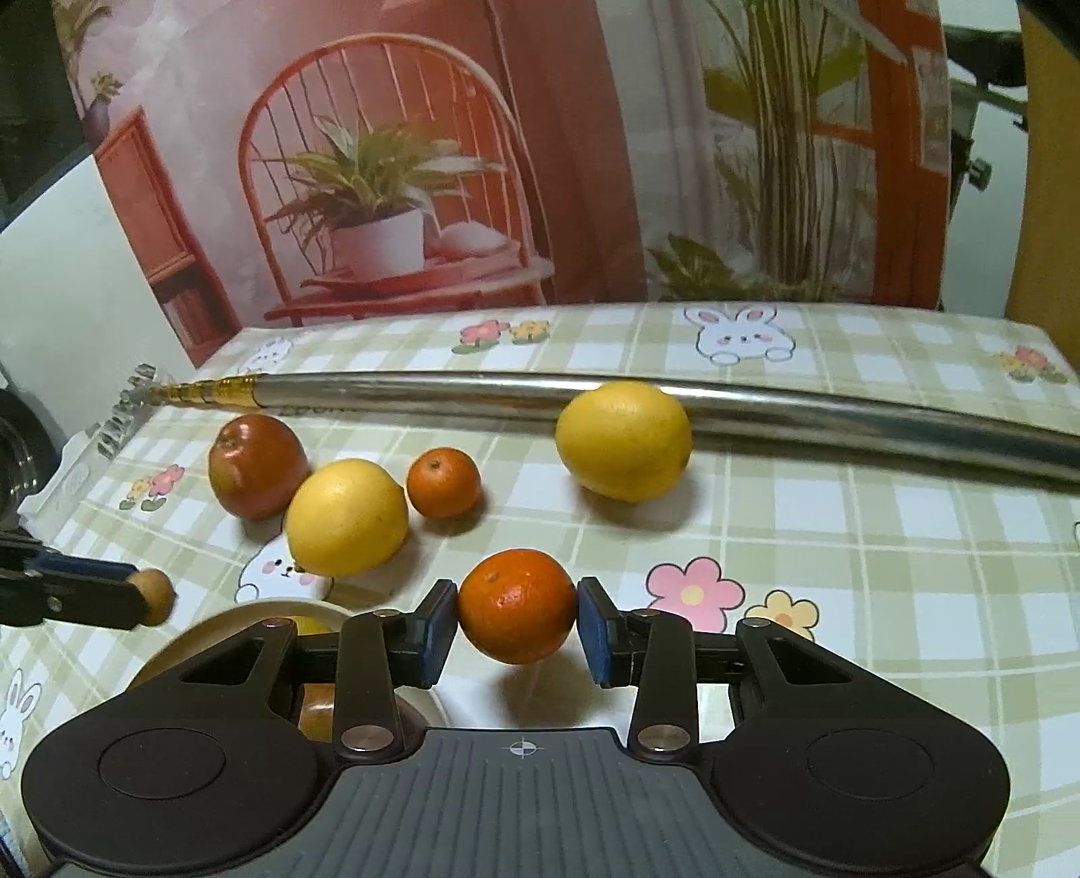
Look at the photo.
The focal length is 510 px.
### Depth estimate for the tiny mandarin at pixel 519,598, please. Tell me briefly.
Looks like 12.8 cm.

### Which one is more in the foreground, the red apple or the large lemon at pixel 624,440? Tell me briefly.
The nearer one is the large lemon.

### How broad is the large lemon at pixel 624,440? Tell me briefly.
6.0 cm or so.

